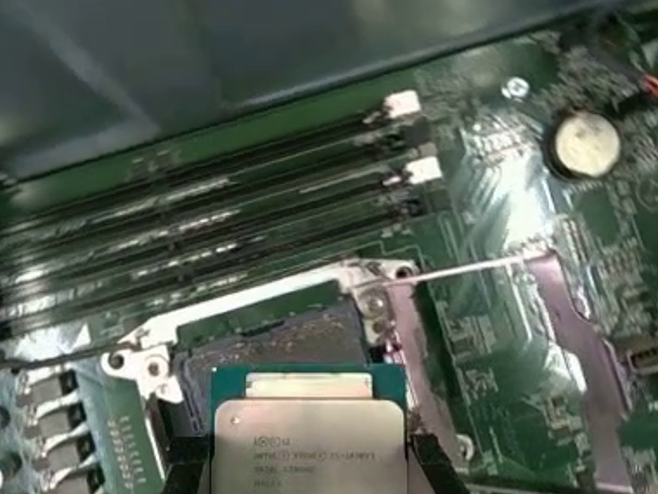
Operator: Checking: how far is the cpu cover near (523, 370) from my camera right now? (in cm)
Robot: About 22.3 centimetres.
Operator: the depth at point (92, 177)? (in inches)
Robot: About 8.4 inches.
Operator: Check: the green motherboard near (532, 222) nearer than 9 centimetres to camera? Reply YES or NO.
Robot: NO.
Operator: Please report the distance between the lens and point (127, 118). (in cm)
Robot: About 18.5 centimetres.
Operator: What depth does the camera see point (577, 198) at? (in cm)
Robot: About 22.4 centimetres.
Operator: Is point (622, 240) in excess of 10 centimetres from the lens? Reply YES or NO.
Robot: YES.
